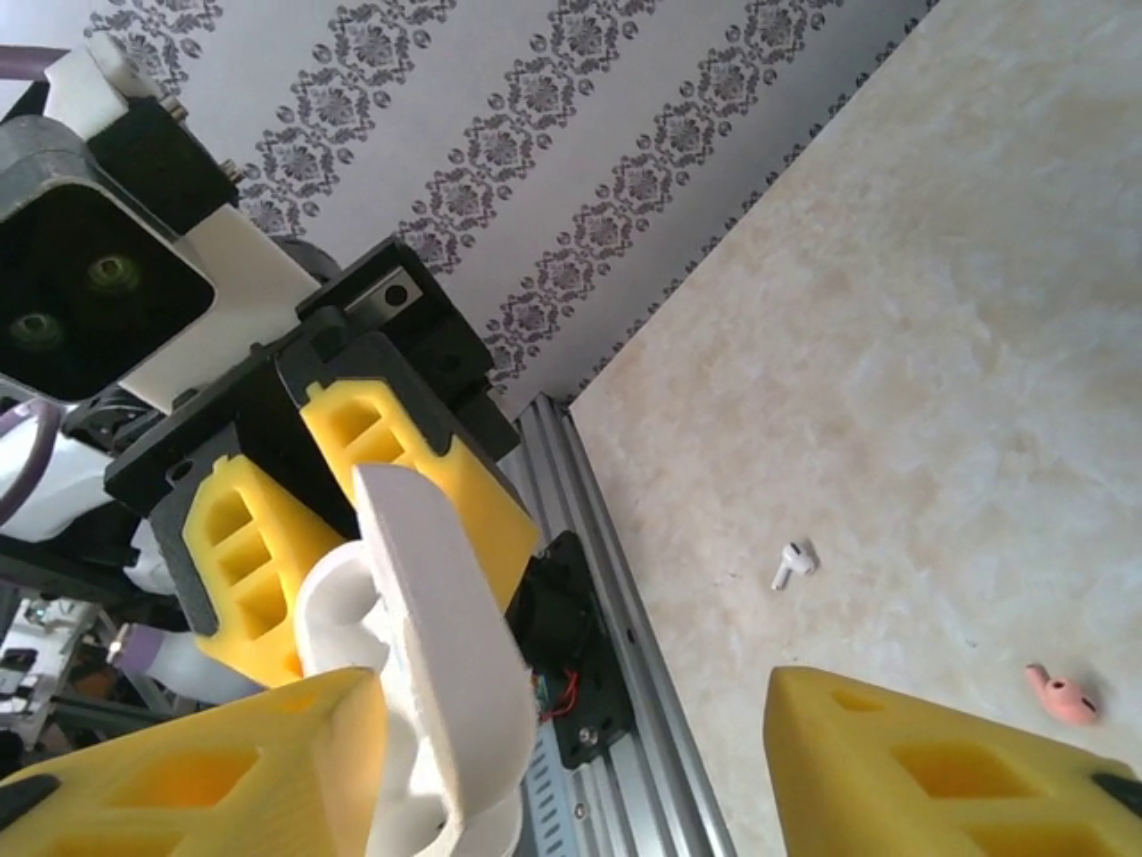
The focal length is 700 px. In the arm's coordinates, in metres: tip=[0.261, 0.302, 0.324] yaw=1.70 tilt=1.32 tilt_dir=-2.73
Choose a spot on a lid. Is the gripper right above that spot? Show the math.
Lid: at (446, 661)
Where the gripper would land: (576, 701)
Error right in the picture ≈ -0.007 m
Error up in the picture ≈ 0.003 m
Picture right, in the arm's axes = (cos(yaw), sin(yaw)) = (cos(1.70), sin(1.70)) = (-0.129, 0.992)
Picture up, in the arm's axes = (-sin(yaw), cos(yaw)) = (-0.992, -0.129)
Move = error right · picture right + error up · picture up = -0.007 · (-0.129, 0.992) + 0.003 · (-0.992, -0.129) = (-0.002, -0.007) m
Target = tip + move = (0.261, 0.302) + (-0.002, -0.007) = (0.259, 0.295) m
Length of the move = √((-0.002)² + (-0.007)²) = 0.007 m
Lined up (within 0.02 m)? 0.007 < 0.02, so yes
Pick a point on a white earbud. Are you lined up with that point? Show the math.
White earbud: at (793, 565)
Where the gripper would land: (576, 701)
Error right in the picture ≈ -0.115 m (as if seen from straight overhead; perspective puts the point's pixel right of the landing spot)
Error up in the picture ≈ 0.201 m
Picture right, in the arm's axes = (cos(yaw), sin(yaw)) = (cos(1.70), sin(1.70)) = (-0.129, 0.992)
Picture up, in the arm's axes = (-sin(yaw), cos(yaw)) = (-0.992, -0.129)
Move = error right · picture right + error up · picture up = -0.115 · (-0.129, 0.992) + 0.201 · (-0.992, -0.129) = (-0.185, -0.140) m
Target = tip + move = (0.261, 0.302) + (-0.185, -0.140) = (0.076, 0.162) m
Length of the move = √((-0.185)² + (-0.140)²) = 0.232 m
Lined up (within 0.02 m)? 0.232 ≥ 0.02, so no
